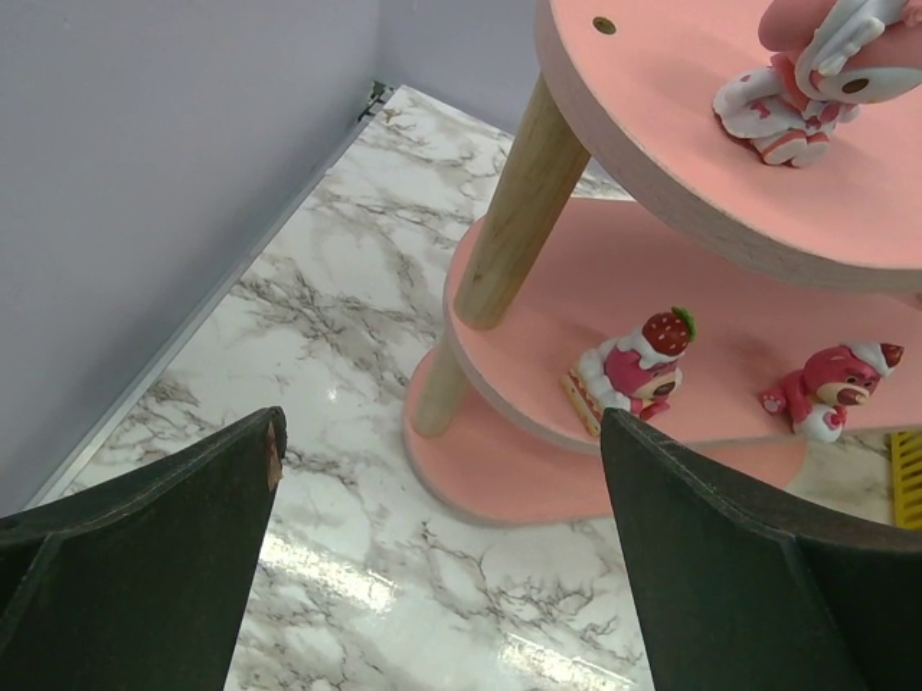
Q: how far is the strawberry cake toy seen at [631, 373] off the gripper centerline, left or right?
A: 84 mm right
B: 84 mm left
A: A
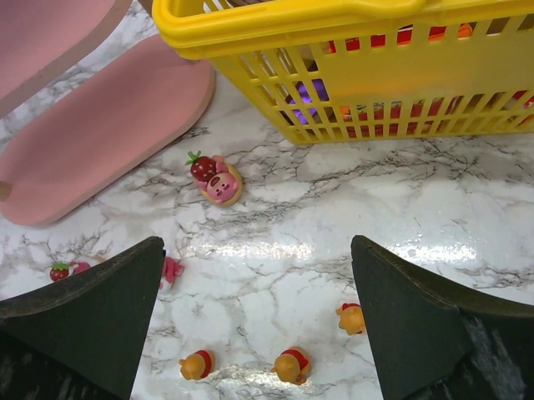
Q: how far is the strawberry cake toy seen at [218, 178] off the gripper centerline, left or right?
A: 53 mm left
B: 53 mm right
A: A
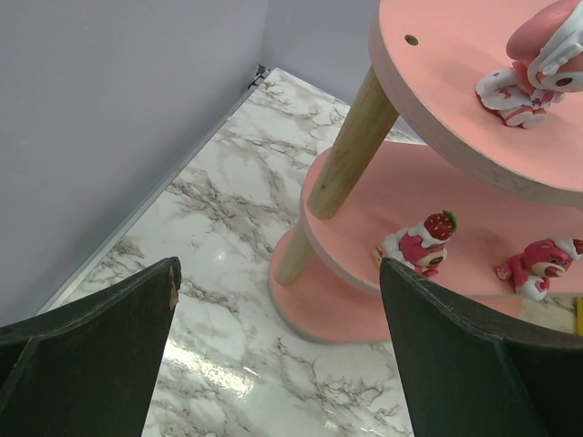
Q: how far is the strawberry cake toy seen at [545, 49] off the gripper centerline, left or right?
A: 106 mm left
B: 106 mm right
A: B
